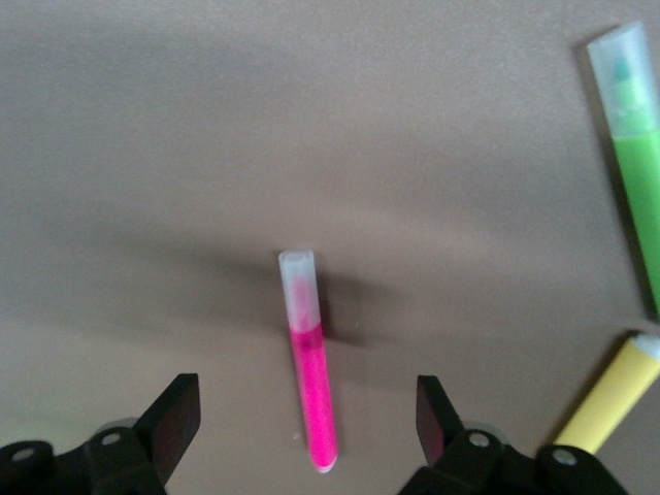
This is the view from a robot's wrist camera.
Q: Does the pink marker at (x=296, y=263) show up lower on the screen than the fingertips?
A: no
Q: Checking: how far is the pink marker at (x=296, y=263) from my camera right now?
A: approx. 0.178 metres
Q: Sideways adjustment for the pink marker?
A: left by 0.006 metres
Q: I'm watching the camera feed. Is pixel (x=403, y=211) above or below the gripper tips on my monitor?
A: above
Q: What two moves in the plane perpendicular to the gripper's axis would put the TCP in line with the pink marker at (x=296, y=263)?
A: left by 0.006 metres / up by 0.056 metres
